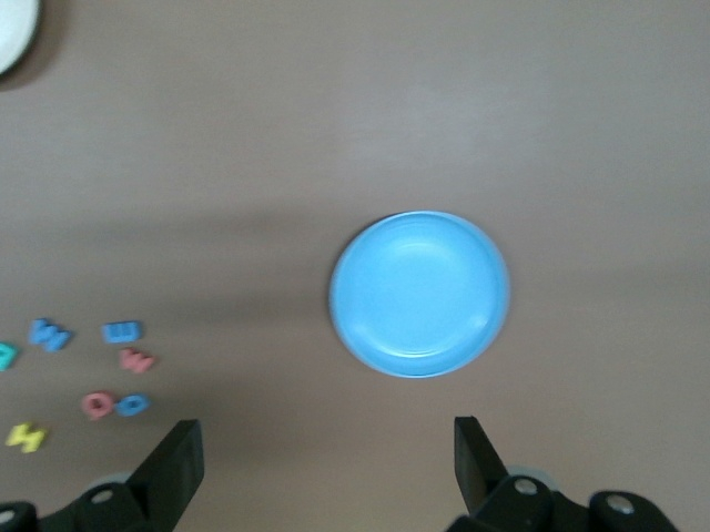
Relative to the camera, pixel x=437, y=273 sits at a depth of 20 inches.
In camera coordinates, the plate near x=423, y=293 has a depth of 20 inches.
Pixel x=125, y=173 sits 19 inches from the camera.
